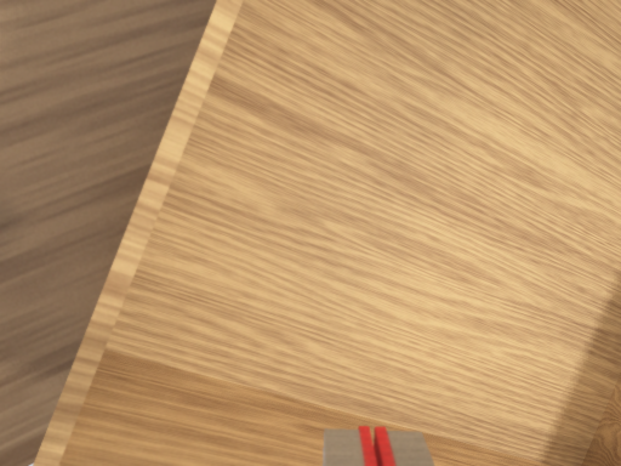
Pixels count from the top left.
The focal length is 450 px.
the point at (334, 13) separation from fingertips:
15.7 centimeters.
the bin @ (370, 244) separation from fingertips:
10.9 centimeters.
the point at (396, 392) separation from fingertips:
11.9 centimeters.
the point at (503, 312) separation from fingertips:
15.0 centimeters.
